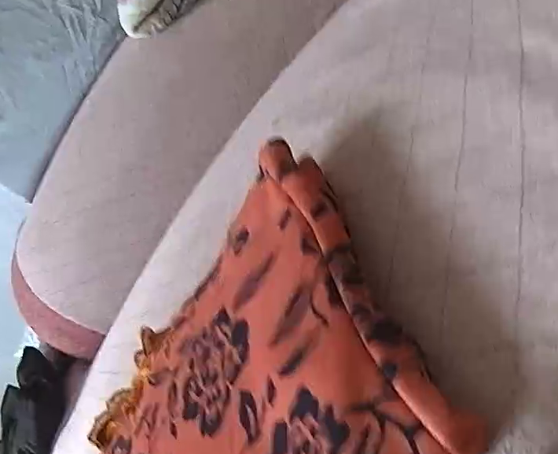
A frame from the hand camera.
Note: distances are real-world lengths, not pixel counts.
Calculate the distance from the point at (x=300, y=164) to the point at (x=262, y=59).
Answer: 14.6in.
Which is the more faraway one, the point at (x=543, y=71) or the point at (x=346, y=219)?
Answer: The point at (x=346, y=219).
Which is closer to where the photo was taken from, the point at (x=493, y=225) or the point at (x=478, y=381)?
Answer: The point at (x=478, y=381).
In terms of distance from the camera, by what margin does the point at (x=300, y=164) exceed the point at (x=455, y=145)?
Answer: 2.6in.
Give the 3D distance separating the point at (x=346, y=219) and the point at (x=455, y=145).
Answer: 2.9in.
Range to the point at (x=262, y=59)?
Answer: 24.2in.
